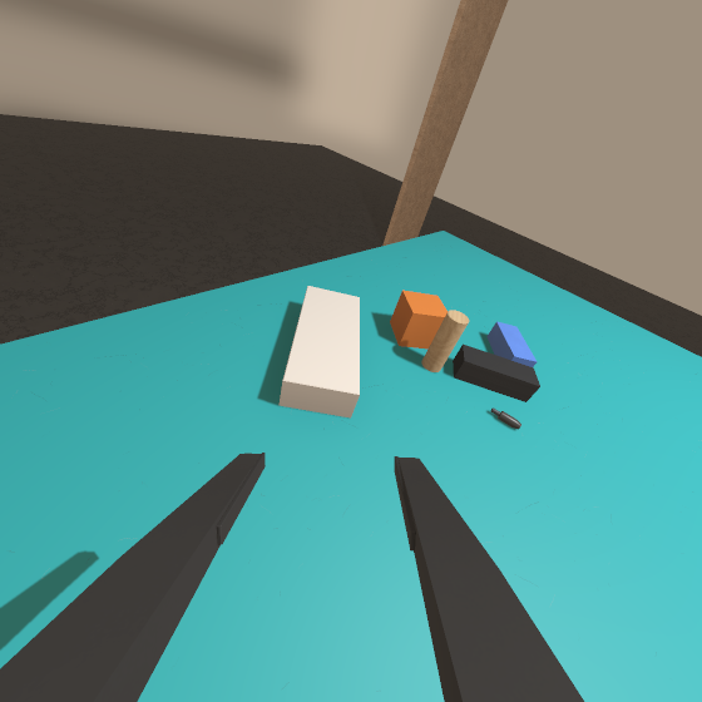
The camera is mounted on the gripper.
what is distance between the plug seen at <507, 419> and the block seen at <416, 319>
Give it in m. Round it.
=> 0.16 meters
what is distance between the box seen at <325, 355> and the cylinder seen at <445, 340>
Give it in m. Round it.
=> 0.15 meters
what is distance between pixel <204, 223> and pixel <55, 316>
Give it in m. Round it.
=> 1.20 meters
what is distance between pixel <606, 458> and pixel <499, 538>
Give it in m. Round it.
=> 0.21 meters
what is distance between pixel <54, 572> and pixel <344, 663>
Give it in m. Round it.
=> 0.18 meters
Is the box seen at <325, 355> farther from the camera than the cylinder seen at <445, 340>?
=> no
